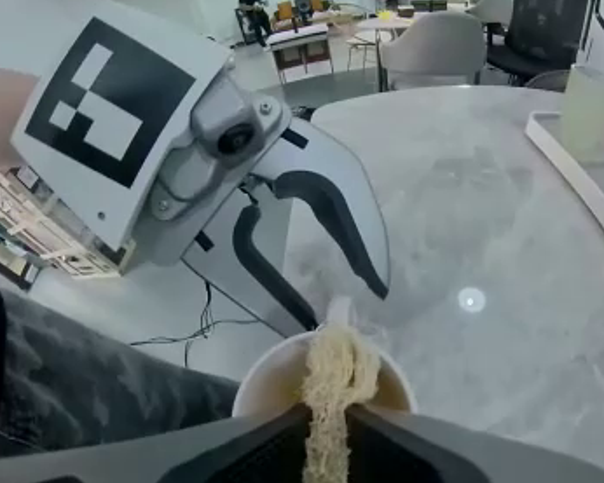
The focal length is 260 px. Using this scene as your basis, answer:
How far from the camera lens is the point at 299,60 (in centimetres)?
243.9

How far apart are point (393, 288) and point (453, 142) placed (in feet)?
0.809

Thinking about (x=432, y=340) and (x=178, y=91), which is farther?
(x=432, y=340)

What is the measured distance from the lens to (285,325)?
0.142 m

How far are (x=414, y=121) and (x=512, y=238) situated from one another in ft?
0.804

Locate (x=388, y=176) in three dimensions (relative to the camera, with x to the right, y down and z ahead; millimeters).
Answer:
(104, -80, 310)

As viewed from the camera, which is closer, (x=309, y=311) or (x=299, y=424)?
(x=299, y=424)

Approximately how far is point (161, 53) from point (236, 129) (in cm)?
4.3

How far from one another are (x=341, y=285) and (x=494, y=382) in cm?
15.3

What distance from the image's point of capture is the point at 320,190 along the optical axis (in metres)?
0.148

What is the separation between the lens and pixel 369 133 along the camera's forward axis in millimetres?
379

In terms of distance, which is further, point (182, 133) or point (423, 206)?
point (423, 206)

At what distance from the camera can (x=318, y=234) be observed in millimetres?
281

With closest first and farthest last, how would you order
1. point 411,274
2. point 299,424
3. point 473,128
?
point 299,424, point 411,274, point 473,128

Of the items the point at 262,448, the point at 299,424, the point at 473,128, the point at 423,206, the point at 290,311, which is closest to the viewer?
the point at 262,448

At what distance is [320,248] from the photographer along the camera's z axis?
270mm

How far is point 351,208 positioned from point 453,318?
13.4cm

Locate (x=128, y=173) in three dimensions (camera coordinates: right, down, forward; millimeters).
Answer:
(-68, -27, 95)

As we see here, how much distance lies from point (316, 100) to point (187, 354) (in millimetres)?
2080

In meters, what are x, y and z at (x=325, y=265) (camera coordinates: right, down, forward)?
(0.023, 0.024, 0.255)

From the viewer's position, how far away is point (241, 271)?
13.7cm

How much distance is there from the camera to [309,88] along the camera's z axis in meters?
2.339

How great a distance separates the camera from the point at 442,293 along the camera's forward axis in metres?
0.204
